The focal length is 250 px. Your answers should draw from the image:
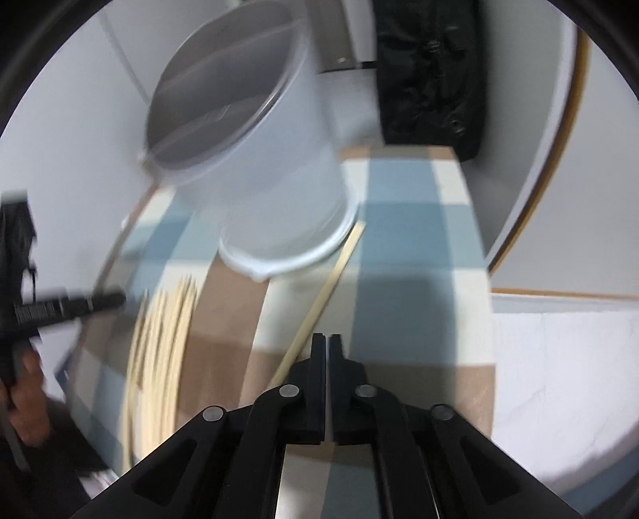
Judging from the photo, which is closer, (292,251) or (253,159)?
(253,159)

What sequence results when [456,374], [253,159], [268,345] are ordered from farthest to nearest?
[268,345] → [456,374] → [253,159]

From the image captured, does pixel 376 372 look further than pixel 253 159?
Yes

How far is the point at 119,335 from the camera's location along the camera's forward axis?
178 millimetres

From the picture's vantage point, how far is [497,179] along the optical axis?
0.862ft

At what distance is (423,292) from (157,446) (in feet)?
0.731

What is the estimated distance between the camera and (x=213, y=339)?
0.159 meters

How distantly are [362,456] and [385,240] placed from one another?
5.48 inches

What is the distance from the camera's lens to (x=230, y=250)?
0.166m

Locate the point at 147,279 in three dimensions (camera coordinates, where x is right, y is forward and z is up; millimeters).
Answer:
(-184, 205, -3)

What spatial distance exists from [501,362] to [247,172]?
61.2 centimetres

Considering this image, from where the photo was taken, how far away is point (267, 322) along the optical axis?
0.157 metres

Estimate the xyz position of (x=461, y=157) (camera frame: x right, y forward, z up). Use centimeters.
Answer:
(21.6, 31.8, 19.0)

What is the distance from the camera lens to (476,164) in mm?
330

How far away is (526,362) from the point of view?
0.418m

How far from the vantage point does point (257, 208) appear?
0.120 m

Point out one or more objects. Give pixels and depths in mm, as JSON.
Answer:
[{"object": "holder", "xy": [255, 159], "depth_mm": 95}, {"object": "single chopstick", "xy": [323, 299], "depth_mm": 156}]

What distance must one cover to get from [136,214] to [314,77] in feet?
1.096
